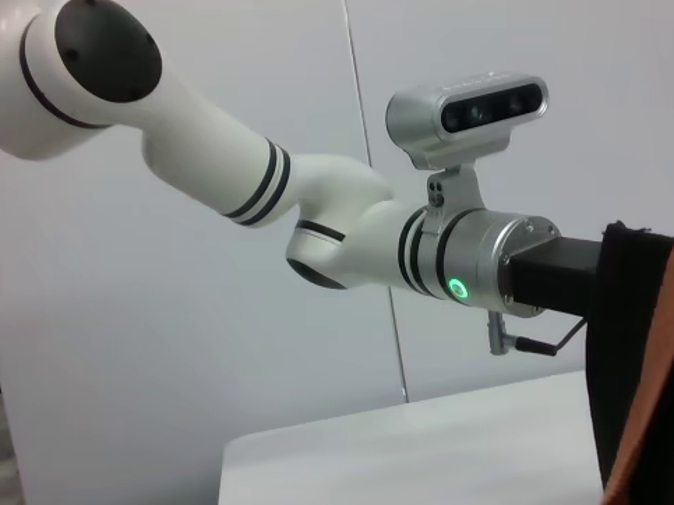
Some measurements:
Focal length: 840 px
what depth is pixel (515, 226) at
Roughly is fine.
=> 46 cm
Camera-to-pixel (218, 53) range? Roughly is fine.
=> 84 cm
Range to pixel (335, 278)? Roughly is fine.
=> 57 cm
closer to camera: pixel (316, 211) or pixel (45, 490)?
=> pixel (316, 211)
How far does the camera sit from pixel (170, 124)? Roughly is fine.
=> 49 cm
